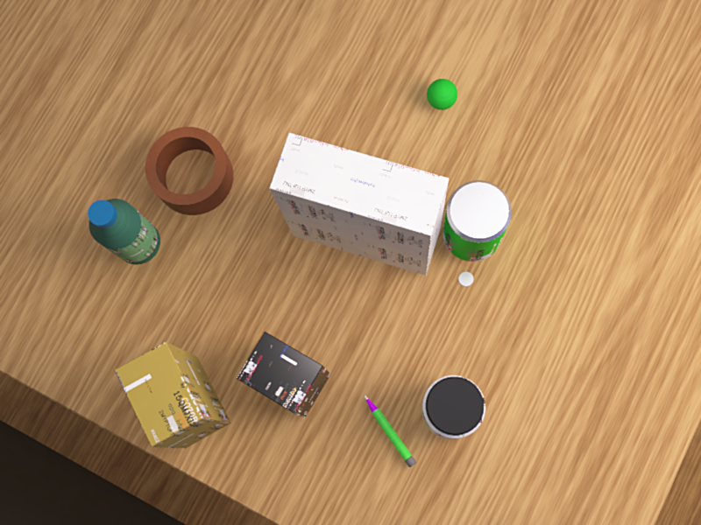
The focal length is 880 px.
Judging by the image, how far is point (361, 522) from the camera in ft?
3.422

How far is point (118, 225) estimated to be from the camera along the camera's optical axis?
1014mm

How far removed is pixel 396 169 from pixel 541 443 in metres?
0.385

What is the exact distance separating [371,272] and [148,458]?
1013 millimetres

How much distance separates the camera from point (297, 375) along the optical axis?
0.975 metres

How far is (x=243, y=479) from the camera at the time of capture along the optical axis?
1.062m

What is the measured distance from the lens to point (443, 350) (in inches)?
42.57

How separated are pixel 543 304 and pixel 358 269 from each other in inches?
9.19

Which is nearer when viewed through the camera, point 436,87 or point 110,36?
point 436,87

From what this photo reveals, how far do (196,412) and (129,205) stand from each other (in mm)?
269

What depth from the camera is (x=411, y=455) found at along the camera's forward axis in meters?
1.049

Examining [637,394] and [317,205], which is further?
[637,394]

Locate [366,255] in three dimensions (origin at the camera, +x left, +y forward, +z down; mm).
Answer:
(-20, 1100, -8)

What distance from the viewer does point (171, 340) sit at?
1.104 meters

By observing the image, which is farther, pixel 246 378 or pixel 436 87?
pixel 436 87

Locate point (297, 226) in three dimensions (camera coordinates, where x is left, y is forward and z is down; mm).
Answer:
(64, 1060, -44)

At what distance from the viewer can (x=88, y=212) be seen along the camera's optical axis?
3.267 feet
